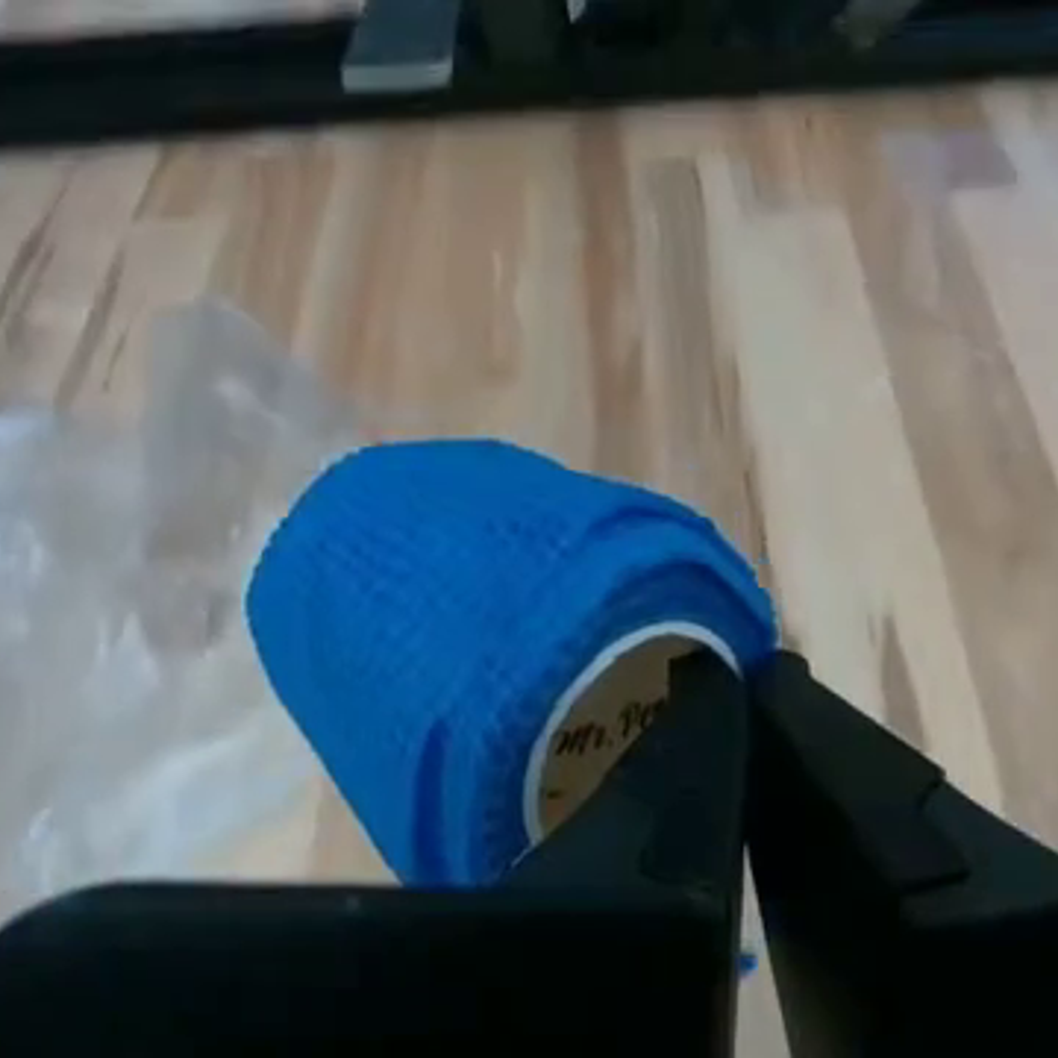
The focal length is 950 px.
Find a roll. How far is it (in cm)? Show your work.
Location: (483, 583)
Edges: (317, 752), (640, 487)
Span in pixels = sqrt((640 - 317)^2 + (752 - 487)^2) = 418 px
Actual span: about 4.9 cm
Distance from the camera = focal length * actual span / span in pixels = 950 * 4.9 / 418 = 11.1 cm
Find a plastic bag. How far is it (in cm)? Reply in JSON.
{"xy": [136, 750], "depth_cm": 27.2}
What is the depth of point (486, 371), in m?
0.35
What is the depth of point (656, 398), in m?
0.34
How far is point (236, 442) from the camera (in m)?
0.34
